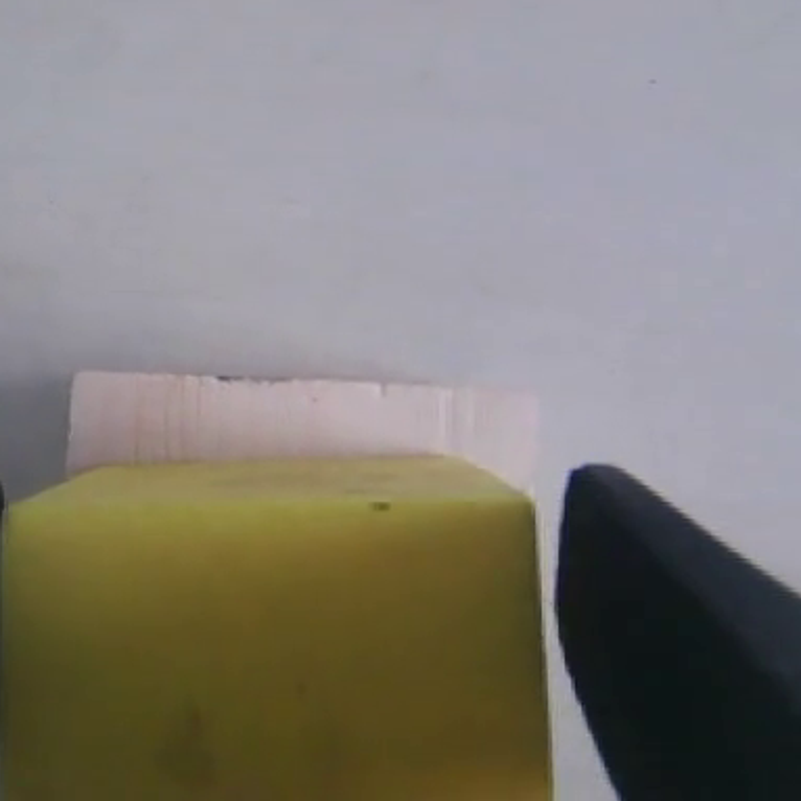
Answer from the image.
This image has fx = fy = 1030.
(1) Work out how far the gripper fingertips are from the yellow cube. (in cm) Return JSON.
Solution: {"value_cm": 2.0}
